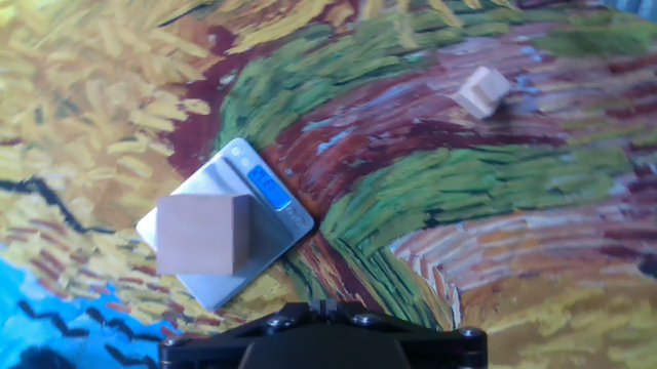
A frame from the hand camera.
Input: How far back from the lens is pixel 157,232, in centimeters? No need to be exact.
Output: About 35cm
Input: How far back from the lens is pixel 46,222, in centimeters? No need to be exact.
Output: About 43cm
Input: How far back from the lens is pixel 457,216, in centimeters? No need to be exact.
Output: About 42cm
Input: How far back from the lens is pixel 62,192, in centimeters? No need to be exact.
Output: About 43cm
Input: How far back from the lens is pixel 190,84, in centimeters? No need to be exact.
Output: About 42cm
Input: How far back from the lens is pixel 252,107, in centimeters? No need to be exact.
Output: About 42cm
